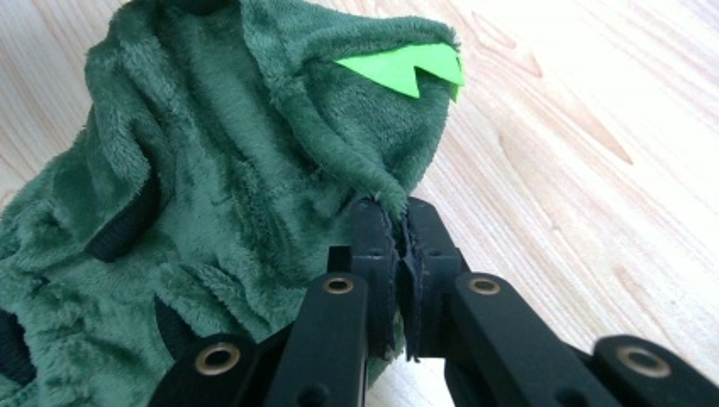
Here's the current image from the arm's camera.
the spot at [365, 263] depth estimate (cm) ... 8
real distance the spot at [329, 182] to the spot at [219, 278] (cm) ... 5
farther item, the spot at [419, 109] vs the spot at [219, 278] ... spot at [219, 278]
the spot at [329, 182] depth (cm) ... 12
the spot at [144, 55] distance from viewpoint (cm) ... 12
lens-to-spot at [268, 107] distance (cm) ... 12
depth reading for the spot at [553, 302] (cm) ... 18
